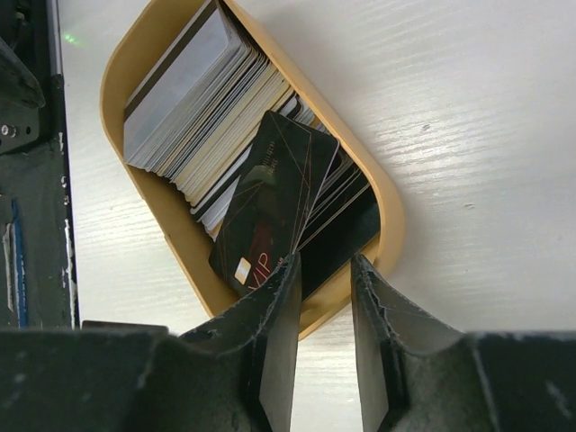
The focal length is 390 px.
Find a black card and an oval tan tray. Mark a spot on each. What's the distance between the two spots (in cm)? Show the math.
Black card: pixel (284, 168), depth ≈ 17.6 cm
Oval tan tray: pixel (163, 20), depth ≈ 21.1 cm
Difference in the image plane ≈ 11.1 cm
Depth difference = 21.1 - 17.6 = 3.5 cm
Straight-line distance = √(difference in the image plane² + depth difference²) = √(11.1² + 3.5²) = 11.6 cm
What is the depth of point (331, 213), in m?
0.183
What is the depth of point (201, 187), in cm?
20.7
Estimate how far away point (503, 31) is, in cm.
17.6
